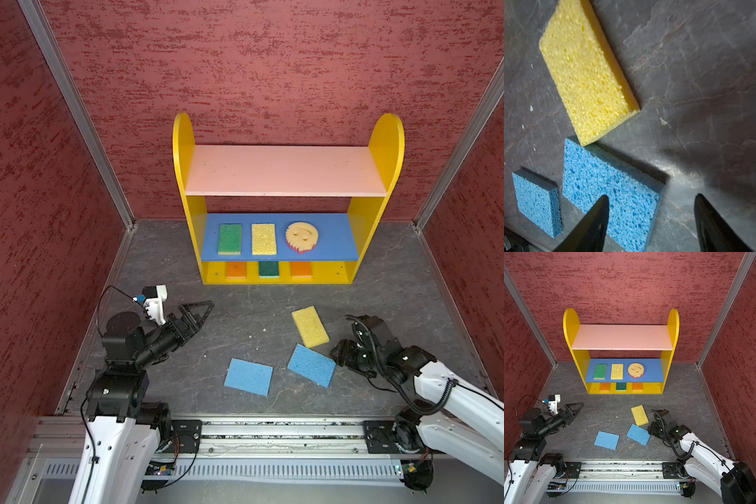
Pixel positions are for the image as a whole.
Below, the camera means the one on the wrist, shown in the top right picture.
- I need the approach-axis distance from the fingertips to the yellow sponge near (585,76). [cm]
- 7.3 cm.
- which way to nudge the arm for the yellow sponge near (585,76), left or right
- Left.
